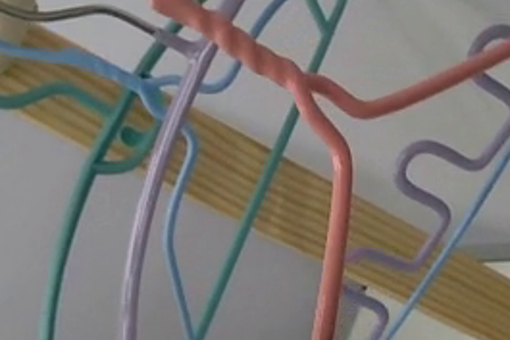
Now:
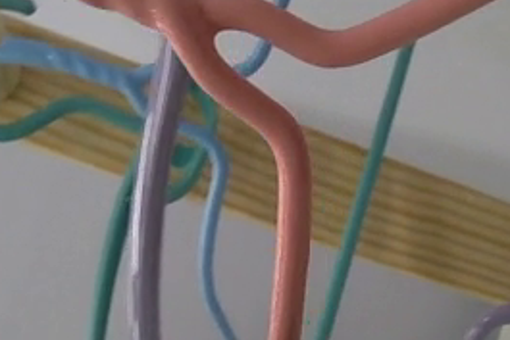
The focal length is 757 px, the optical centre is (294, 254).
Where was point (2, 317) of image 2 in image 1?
out of view
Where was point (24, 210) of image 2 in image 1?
out of view
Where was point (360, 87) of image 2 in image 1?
[261, 96]
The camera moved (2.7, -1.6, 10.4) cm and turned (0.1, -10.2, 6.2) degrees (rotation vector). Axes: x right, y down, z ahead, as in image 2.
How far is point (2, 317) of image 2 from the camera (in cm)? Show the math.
Match in image 1: out of view, so can't triangulate
Depth by eye ≈ 85.2 cm
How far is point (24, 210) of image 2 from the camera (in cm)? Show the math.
Match in image 1: out of view, so can't triangulate
Depth by eye ≈ 86.5 cm
